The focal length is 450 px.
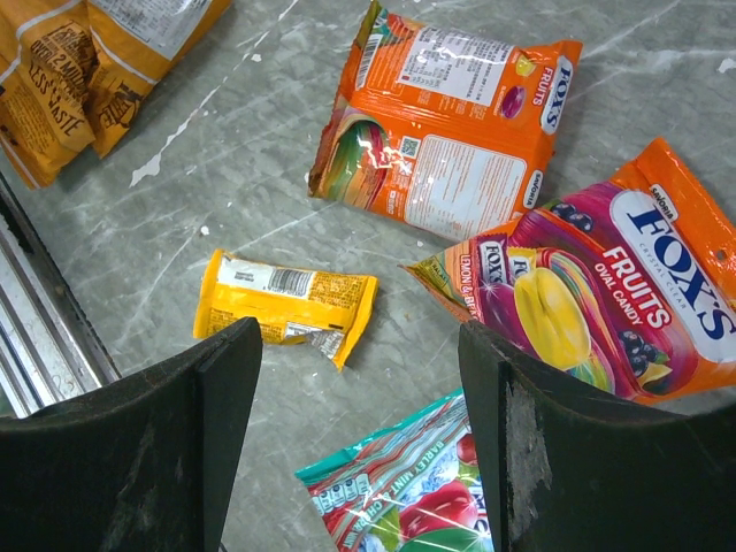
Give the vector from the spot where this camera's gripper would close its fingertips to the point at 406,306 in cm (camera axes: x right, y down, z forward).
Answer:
(2.3, 0.5, 15.1)

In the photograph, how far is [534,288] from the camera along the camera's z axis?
231 millimetres

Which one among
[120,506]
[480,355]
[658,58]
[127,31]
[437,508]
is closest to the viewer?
[120,506]

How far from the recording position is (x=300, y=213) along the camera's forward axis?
331 mm

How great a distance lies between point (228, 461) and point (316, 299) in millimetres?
187

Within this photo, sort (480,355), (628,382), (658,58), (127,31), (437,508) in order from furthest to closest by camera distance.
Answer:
(127,31) > (658,58) > (437,508) > (628,382) > (480,355)

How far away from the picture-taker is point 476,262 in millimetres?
240

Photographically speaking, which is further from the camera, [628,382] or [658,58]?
[658,58]

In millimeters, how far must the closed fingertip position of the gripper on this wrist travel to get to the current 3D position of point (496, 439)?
58

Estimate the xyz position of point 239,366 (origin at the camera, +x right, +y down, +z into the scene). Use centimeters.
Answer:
(-3.7, 2.5, 12.2)

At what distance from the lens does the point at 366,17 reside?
0.963ft

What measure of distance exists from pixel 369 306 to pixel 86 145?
12.15 inches

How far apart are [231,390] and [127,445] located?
0.164 feet

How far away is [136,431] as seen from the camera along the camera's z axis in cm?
6.8

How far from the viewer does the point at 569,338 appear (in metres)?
0.219

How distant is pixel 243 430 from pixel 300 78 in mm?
289

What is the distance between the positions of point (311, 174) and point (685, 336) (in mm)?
236

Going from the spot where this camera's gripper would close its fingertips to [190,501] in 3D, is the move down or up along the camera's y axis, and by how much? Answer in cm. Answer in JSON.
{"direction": "down", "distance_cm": 2.8}

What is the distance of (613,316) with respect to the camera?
0.221 m

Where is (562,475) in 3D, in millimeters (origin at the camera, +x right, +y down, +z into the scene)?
(29, 32, 71)

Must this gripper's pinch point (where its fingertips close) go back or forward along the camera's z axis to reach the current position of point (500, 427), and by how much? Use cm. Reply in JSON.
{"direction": "back", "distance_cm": 4.7}

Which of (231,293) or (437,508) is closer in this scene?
(437,508)

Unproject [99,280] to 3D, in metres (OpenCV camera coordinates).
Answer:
(-0.236, 0.006, 0.383)

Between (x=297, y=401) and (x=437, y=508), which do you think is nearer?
(x=437, y=508)

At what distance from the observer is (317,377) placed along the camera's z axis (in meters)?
0.315

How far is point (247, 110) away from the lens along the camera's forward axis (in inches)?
13.92

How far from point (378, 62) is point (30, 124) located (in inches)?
11.94
